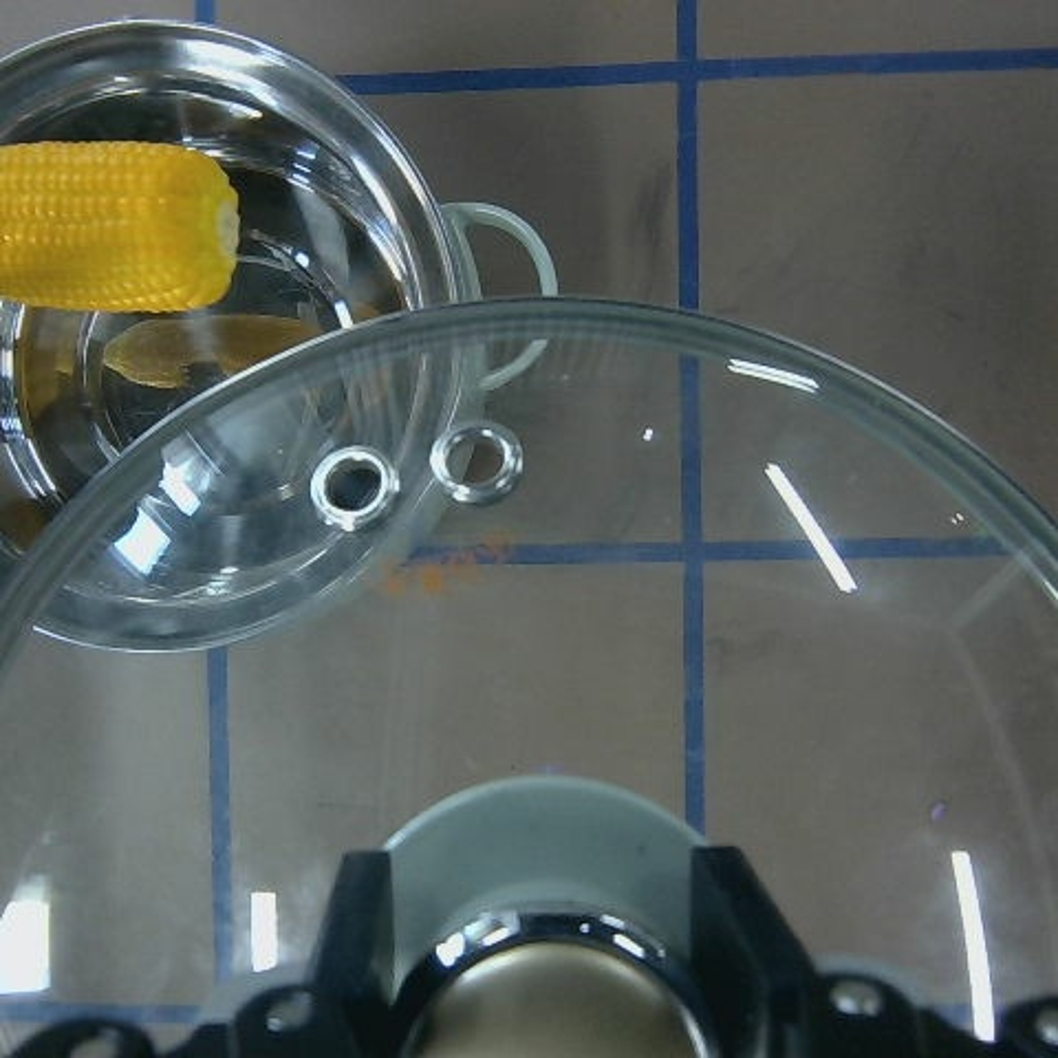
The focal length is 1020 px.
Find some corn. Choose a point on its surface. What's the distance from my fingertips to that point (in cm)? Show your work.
Where the fingertips would meet: pixel (540, 905), depth ≈ 16.0 cm
Corn: pixel (54, 225), depth ≈ 32.7 cm
Ahead = object depth - fingertip depth = 32.7 - 16.0 = 16.7 cm
Right of the fingertips ≈ -14.5 cm
Down from the fingertips ≈ -15.5 cm
Distance = √(ahead² + right² + down²) = √(16.7² + (-14.5)² + (-15.5)²) = 27.0 cm
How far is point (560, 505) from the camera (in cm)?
49.8
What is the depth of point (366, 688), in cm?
49.9
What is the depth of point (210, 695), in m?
0.500
